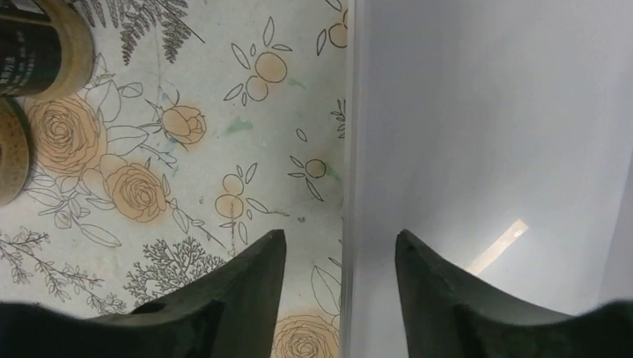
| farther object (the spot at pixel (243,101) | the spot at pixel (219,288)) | The spot at pixel (243,101). |
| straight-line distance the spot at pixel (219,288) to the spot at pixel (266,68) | 92 mm. |
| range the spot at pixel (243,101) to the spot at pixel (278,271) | 69 mm. |
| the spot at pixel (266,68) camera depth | 151 mm. |
